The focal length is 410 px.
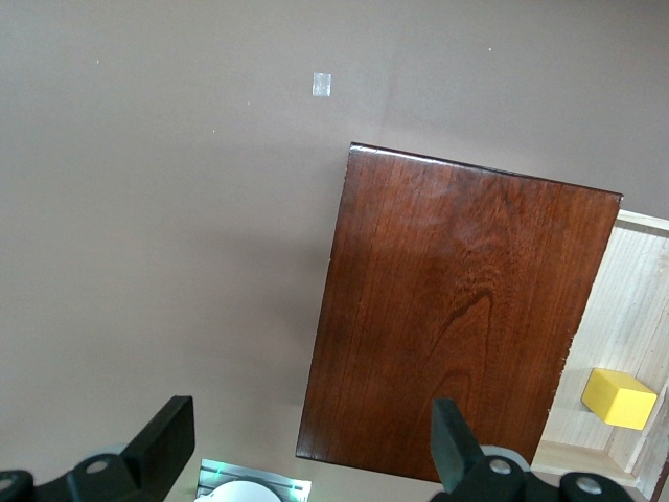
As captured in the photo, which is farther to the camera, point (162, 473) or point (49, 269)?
point (49, 269)

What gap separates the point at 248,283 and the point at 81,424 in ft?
1.32

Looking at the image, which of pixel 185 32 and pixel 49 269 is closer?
pixel 185 32

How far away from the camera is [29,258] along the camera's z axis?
0.63 meters

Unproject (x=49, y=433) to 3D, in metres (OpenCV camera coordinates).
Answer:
(-0.504, 0.311, 0.703)

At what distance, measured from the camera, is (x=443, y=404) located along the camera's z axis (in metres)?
0.14

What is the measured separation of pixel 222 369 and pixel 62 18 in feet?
1.82

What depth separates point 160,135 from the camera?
58.1cm

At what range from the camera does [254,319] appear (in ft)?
2.09

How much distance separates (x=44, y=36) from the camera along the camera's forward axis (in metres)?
0.56

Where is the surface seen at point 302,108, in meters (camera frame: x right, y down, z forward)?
(-0.049, -0.205, 0.564)

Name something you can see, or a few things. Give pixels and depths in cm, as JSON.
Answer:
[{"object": "dark mahogany box", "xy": [459, 314], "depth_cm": 40.2}, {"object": "yellow block", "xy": [619, 398], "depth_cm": 47.1}]

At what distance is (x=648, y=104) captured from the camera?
0.55 m

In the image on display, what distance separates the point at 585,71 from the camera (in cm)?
54.0

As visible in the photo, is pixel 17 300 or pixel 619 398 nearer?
pixel 619 398

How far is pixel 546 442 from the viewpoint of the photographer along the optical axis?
0.53 meters

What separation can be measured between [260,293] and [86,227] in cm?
28.5
